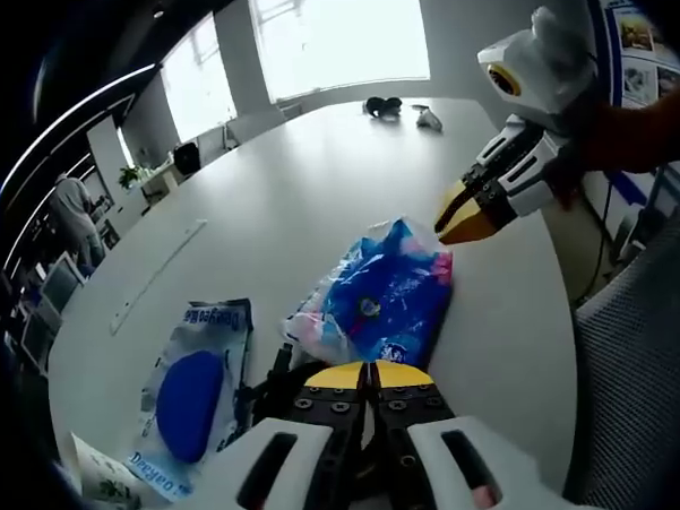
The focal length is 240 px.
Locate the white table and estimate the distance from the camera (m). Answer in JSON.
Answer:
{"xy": [282, 198], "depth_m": 0.412}

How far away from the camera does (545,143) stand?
3.72 inches

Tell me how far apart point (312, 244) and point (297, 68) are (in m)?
2.52

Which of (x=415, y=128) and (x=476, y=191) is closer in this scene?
(x=476, y=191)

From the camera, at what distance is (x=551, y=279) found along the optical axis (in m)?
0.17

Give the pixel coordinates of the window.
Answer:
(340,34)

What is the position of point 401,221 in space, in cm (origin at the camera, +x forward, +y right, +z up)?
(20.8, 5.4, 3.1)

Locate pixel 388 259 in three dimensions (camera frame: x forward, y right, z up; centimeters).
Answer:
(19.0, 3.9, -0.4)

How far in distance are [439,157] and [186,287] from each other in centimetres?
49.6

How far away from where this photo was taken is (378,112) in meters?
0.82

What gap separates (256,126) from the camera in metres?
1.31

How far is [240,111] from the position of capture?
2481mm

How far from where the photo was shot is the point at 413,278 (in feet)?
0.59

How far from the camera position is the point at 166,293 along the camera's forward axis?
0.950 feet

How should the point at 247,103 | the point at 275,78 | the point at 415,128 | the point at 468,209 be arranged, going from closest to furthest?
the point at 468,209 < the point at 415,128 < the point at 275,78 < the point at 247,103

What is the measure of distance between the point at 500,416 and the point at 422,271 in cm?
12.9

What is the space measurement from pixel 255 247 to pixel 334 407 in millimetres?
278

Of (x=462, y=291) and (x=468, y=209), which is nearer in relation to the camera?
(x=468, y=209)

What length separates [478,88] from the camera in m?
1.36
